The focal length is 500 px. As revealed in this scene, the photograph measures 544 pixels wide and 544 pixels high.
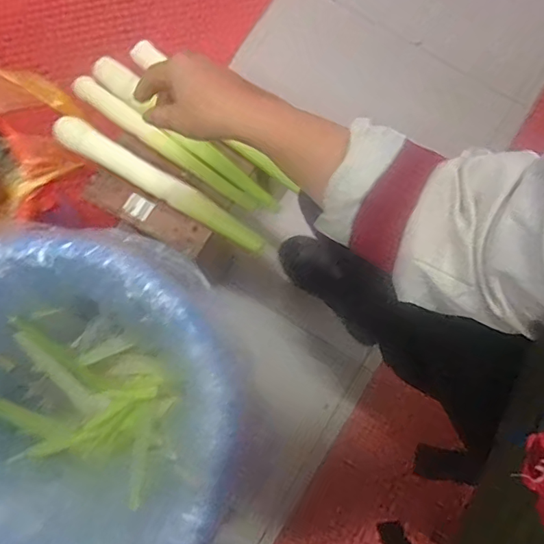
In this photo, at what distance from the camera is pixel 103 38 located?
0.94 metres

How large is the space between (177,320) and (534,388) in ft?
1.08

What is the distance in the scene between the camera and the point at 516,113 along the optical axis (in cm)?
96.2

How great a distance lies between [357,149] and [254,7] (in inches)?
28.58

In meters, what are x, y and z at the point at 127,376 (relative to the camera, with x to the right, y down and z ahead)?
(-0.204, 0.147, 0.720)

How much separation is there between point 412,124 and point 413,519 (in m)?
0.76

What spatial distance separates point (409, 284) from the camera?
0.36m

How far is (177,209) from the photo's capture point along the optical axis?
24.41 inches

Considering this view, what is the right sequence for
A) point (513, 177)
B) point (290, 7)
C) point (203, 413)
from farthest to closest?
1. point (290, 7)
2. point (203, 413)
3. point (513, 177)

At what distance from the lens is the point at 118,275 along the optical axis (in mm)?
516

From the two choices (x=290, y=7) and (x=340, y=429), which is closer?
(x=340, y=429)

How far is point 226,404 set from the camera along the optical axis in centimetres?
49.6

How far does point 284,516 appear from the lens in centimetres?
81.7

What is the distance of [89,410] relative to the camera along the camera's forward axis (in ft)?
2.28

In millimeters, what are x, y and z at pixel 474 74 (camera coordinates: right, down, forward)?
(392, -382, 927)

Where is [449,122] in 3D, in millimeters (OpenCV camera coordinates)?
(374, -314, 1014)

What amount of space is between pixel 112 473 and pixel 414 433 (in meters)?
0.47

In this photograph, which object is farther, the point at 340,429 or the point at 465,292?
the point at 340,429

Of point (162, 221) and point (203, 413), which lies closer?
point (203, 413)

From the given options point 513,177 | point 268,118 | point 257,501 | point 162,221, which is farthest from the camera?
point 257,501

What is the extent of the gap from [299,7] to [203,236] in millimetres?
587

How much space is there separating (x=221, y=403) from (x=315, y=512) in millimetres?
436

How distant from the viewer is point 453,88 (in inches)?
37.54
